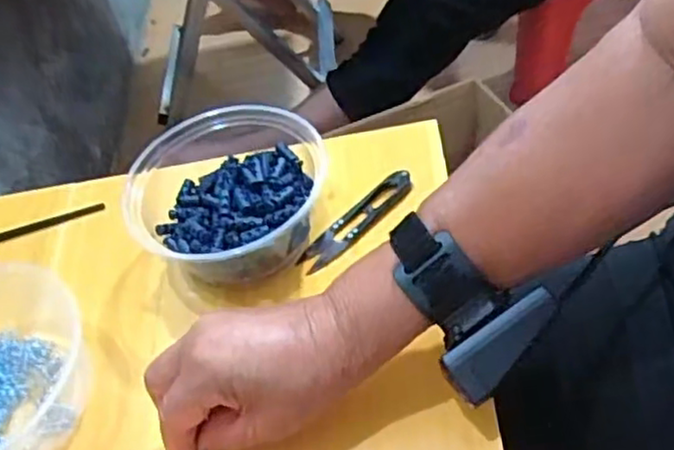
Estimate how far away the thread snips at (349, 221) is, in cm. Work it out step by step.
Edge pixels: (303, 267), (411, 177)
True size ≈ 9.9 cm
Size in the image = sqrt((411 - 303)^2 + (267 - 177)^2) = 141 px
Focal length ≈ 690 px
Depth = focal length * true size / size in the image = 690 * 9.9 / 141 = 48.4 cm
